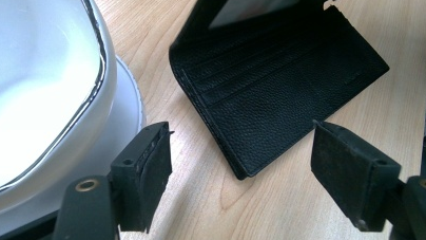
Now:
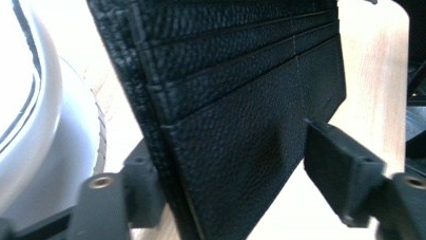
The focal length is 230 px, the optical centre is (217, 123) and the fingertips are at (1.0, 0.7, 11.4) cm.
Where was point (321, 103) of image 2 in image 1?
[339, 82]
